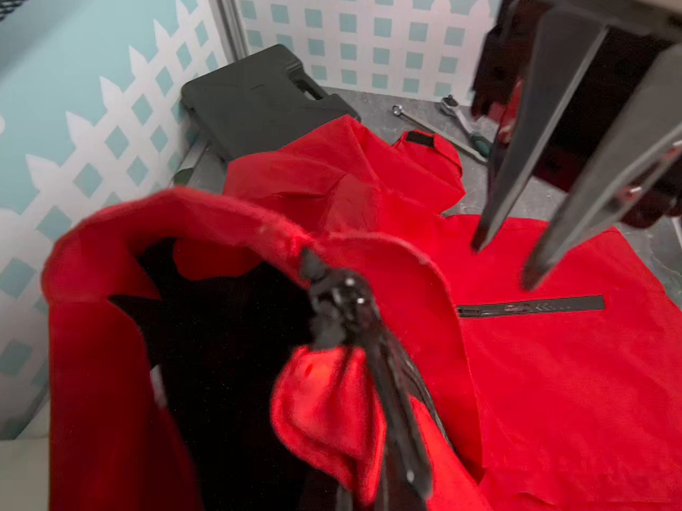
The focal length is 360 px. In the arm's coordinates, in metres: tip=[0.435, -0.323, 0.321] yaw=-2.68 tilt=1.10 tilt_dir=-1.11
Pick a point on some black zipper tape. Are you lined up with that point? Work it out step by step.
Black zipper tape: pixel (537, 307)
Spot straight below the gripper: (361, 429)
Offset right in the picture ≈ 0.199 m
Offset up in the picture ≈ 0.153 m
Picture right, in the arm's axes = (cos(yaw), sin(yaw)) = (cos(-2.68), sin(-2.68)) = (-0.895, -0.445)
Picture up, in the arm's axes = (-sin(yaw), cos(yaw)) = (0.445, -0.895)
Move = offset right × picture right + offset up × picture up = 0.199 × (-0.895, -0.445) + 0.153 × (0.445, -0.895) = (-0.110, -0.225) m
Target = tip + move = (0.435, -0.323) + (-0.110, -0.225) = (0.325, -0.548) m
Distance to move = √((-0.110)² + (-0.225)²) = 0.250 m
Lined up (within 0.02 m)? 0.250 ≥ 0.02, so no
